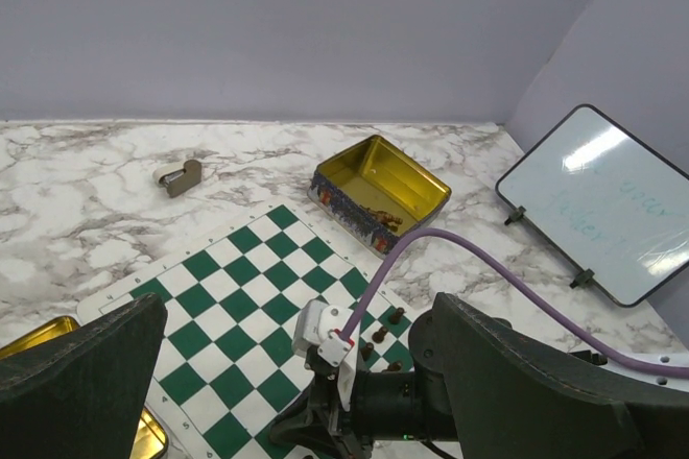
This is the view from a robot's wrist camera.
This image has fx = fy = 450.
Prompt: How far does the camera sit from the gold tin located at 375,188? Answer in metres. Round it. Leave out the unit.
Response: 0.78

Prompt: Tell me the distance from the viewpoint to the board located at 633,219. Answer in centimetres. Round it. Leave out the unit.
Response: 72

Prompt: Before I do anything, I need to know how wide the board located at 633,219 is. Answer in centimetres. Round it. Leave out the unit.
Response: 29

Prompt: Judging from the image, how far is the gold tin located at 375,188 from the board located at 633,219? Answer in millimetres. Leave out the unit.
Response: 417

